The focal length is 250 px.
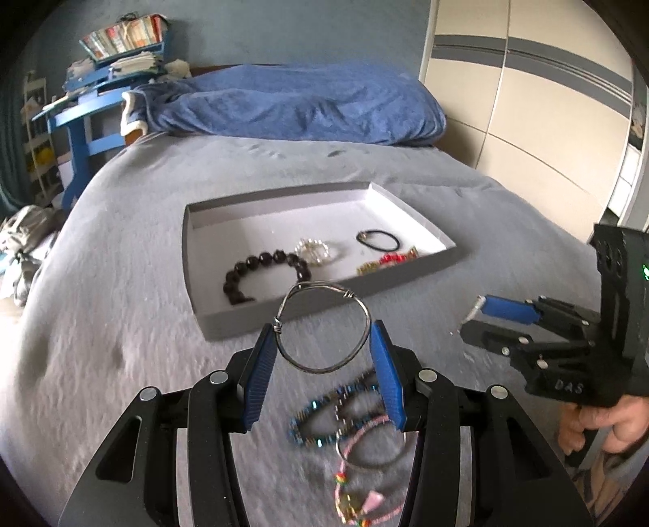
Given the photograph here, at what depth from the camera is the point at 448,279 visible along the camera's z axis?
0.926ft

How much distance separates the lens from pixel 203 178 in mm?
437

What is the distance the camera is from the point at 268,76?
87.3 cm

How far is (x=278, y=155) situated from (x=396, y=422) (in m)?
0.630

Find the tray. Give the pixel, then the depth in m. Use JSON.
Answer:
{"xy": [252, 324], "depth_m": 0.190}

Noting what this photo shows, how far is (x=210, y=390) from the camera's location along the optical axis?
66mm

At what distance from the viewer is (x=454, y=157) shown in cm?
150.5

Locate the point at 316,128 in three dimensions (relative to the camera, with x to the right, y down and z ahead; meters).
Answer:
(-0.032, -0.543, 0.869)

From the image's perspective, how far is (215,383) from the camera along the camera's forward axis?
0.069 meters

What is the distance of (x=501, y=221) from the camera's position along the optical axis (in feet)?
1.532

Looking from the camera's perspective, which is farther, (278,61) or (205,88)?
(278,61)

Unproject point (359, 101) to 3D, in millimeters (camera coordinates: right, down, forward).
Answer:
(152, -723, 903)

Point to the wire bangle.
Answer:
[325, 327]

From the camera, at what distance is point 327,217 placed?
0.351m

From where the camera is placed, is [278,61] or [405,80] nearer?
[405,80]

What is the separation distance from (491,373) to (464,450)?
8.3 cm

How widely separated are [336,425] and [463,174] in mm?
874

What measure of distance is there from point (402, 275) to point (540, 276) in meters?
0.310

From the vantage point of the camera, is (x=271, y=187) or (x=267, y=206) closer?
(x=267, y=206)
